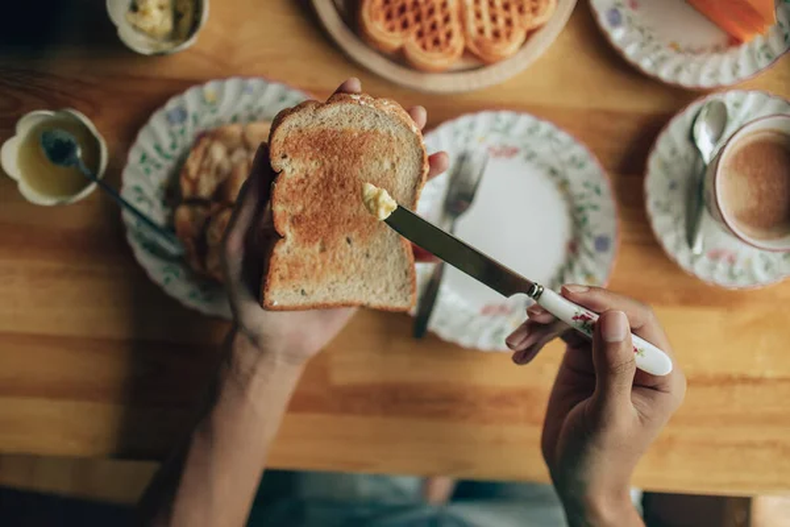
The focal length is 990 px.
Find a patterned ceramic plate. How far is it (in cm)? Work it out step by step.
Location: (166, 167)
Edge pixels: (153, 278), (219, 81)
Size in pixels = √((219 - 153)² + (278 - 81)²) = 208 px
Actual size ≈ 15.0 cm
Depth = focal length × actual size / size in pixels = 990 × 15.0 / 208 = 71.4 cm
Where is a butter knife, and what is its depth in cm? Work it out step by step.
Location: (514, 282)
Edge pixels: (390, 216), (672, 366)
Size in pixels = √((672 - 390)² + (366 - 216)²) = 319 px
Actual size ≈ 19.8 cm
Depth = focal length × actual size / size in pixels = 990 × 19.8 / 319 = 61.4 cm
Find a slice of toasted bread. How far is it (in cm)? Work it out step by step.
Location: (337, 210)
Edge pixels: (332, 305), (353, 96)
Size in pixels = √((353 - 332)² + (305 - 96)²) = 210 px
Actual size ≈ 13.6 cm
Depth = focal length × actual size / size in pixels = 990 × 13.6 / 210 = 64.1 cm
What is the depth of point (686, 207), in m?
0.723
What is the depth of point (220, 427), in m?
0.705
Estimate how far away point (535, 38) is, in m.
0.715
